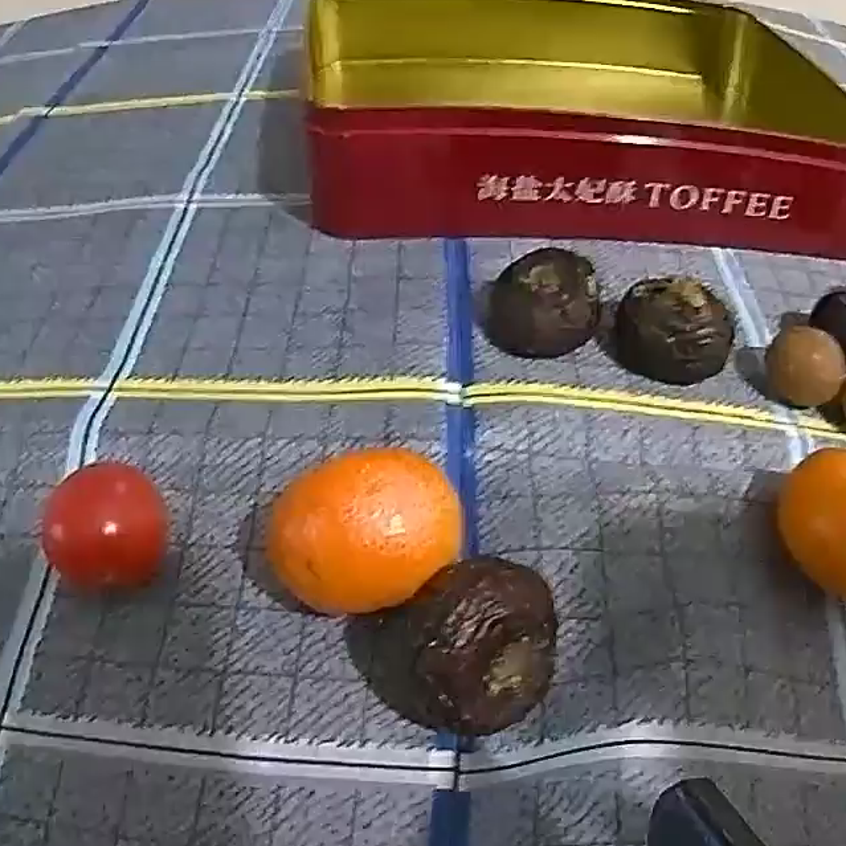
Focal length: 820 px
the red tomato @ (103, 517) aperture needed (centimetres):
2.9
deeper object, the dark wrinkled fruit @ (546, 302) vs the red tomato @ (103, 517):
dark wrinkled fruit
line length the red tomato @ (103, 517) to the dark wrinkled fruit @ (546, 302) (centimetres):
13.8
